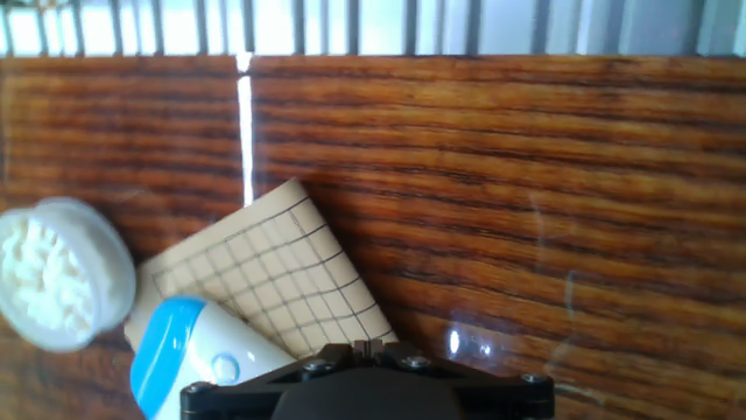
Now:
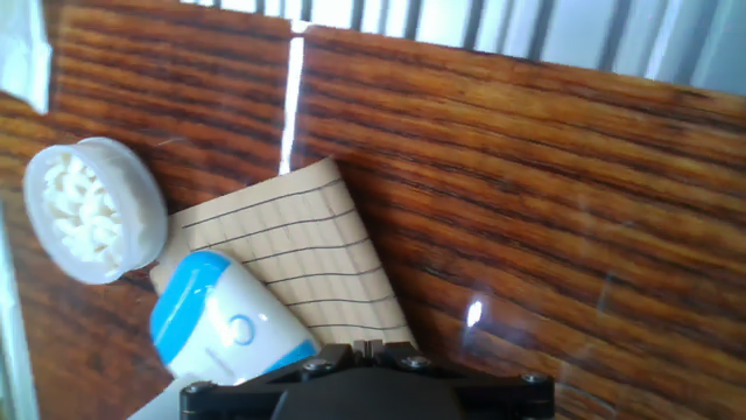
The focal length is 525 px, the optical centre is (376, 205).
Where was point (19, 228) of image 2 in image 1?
out of view
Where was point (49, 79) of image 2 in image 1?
out of view
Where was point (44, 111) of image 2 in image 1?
out of view
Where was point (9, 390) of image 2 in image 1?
out of view
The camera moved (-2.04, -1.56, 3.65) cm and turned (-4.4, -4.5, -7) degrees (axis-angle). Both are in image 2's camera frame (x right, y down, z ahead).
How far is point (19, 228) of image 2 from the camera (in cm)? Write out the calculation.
Same point in image 1: out of view, so can't triangulate
Depth ≈ 56.2 cm
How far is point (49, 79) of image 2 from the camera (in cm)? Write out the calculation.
Same point in image 1: out of view, so can't triangulate
Depth ≈ 46.9 cm
